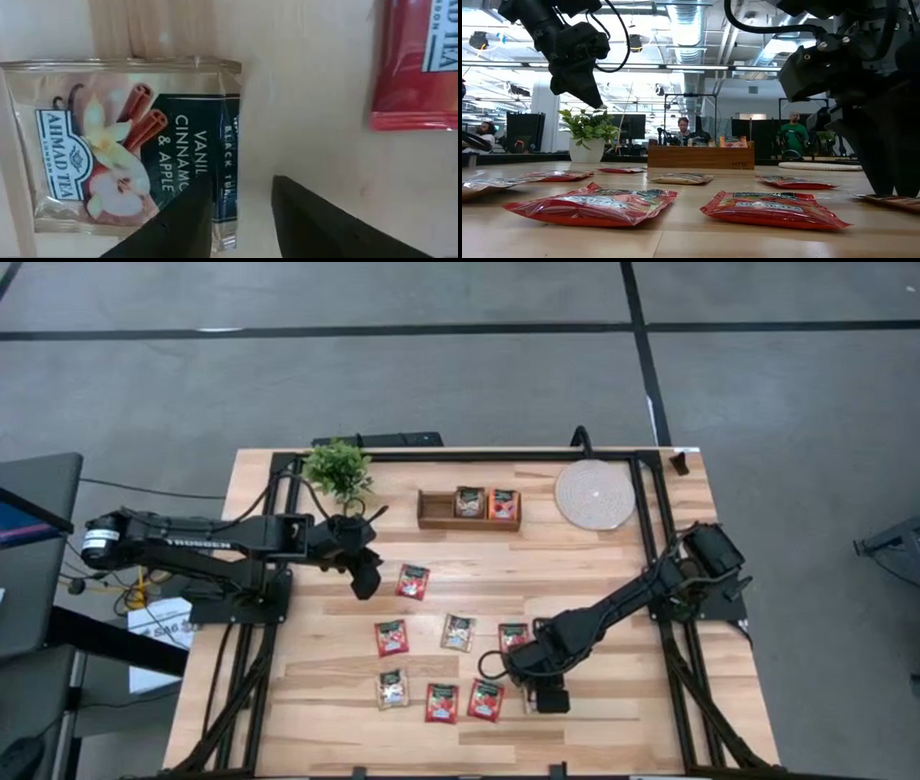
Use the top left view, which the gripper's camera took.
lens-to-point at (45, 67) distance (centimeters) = 11
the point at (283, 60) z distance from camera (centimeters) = 10
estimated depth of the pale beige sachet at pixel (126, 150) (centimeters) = 11
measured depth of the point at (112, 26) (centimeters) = 10
